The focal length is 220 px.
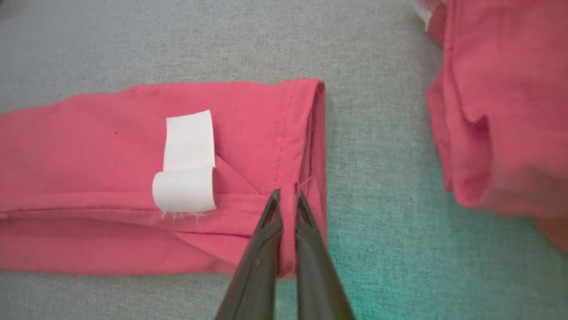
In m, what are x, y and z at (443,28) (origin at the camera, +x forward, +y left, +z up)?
(0.121, -0.092, 0.086)

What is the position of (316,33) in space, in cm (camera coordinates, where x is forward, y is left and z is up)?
(14.8, -2.2, 9.8)

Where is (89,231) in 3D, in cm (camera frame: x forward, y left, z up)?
(13.3, 12.2, -3.4)

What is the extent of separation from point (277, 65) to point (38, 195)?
17.8 cm

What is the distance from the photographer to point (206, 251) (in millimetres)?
109

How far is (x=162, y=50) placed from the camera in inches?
6.78

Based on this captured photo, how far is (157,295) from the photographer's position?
0.422ft

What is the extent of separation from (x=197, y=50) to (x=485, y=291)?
0.754ft

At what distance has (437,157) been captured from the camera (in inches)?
4.47

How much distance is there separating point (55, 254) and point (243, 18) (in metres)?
0.212

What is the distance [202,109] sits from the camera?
0.449 ft

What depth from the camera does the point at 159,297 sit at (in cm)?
12.8

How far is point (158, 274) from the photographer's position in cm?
12.3

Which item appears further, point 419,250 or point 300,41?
point 300,41

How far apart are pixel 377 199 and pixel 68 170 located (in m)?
0.198

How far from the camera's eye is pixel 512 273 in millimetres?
97

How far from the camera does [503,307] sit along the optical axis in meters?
0.095

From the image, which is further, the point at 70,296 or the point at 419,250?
the point at 70,296

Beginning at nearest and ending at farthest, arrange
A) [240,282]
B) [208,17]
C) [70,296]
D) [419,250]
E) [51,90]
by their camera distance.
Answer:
[240,282]
[419,250]
[70,296]
[208,17]
[51,90]

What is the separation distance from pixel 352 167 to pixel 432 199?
0.043 m

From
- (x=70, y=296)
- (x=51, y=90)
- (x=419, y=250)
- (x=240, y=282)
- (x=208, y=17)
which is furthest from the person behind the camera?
(x=51, y=90)

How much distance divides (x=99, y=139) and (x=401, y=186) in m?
0.192

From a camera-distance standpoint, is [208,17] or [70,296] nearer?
[70,296]
